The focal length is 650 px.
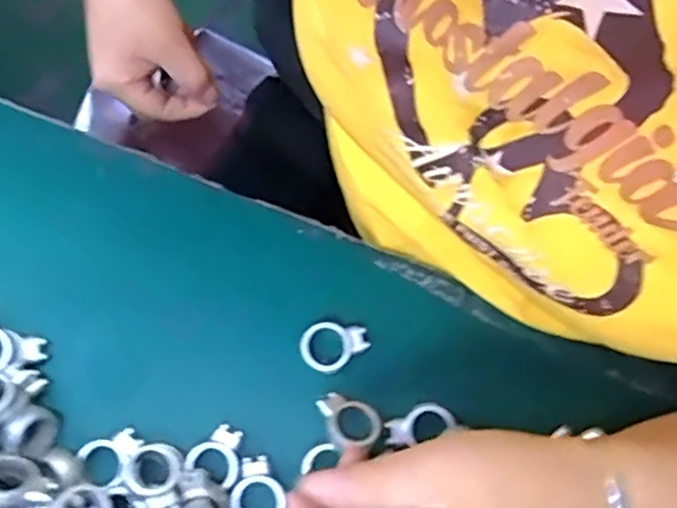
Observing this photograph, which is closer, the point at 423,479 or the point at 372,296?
the point at 423,479

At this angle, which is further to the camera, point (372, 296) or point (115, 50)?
point (115, 50)

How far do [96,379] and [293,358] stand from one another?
0.106 metres

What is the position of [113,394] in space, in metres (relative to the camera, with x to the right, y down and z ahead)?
(-0.118, 0.074, 0.337)

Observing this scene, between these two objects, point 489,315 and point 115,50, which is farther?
point 115,50

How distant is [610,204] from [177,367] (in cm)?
22.6

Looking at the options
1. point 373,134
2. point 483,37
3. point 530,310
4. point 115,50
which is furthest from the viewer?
point 115,50

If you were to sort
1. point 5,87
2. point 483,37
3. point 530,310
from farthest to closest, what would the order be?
point 5,87 → point 530,310 → point 483,37

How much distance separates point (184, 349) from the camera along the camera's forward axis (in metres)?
0.347

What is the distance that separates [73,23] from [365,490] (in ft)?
3.801

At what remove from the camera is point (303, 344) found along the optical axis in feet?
1.120

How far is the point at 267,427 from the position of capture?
33.4 cm

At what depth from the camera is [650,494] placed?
0.828ft

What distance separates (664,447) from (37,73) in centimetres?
117.3

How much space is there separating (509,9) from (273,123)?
29.8 cm

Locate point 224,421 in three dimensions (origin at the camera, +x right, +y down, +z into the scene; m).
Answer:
(-0.059, 0.087, 0.332)

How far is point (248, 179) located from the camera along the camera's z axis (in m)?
0.483

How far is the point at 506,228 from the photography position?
262 millimetres

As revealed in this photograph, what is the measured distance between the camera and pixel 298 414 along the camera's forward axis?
1.103 feet

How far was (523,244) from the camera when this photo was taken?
0.260 metres

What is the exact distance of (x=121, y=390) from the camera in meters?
0.338

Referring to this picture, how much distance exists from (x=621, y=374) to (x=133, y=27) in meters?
0.350

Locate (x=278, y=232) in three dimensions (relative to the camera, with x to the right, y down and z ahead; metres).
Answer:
(-0.034, -0.012, 0.367)
